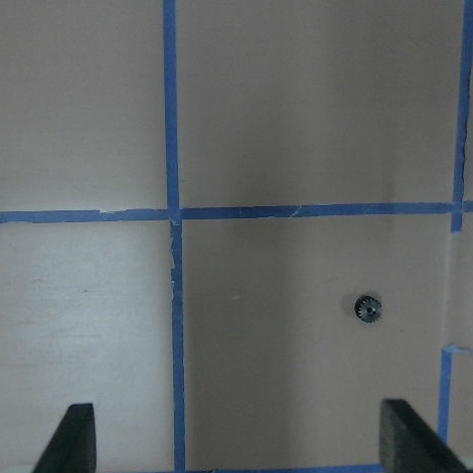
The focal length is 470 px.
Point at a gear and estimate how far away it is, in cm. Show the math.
Location: (368, 307)
Opposite edges: (358, 299), (377, 318)
Size in the image = √((377 - 358)² + (318 - 299)²) = 27 px
True size ≈ 2.4 cm
Depth = focal length × true size / size in the image = 470 × 2.4 / 27 = 41.8 cm
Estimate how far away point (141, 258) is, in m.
0.400
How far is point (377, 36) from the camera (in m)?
0.380
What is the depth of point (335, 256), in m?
0.404
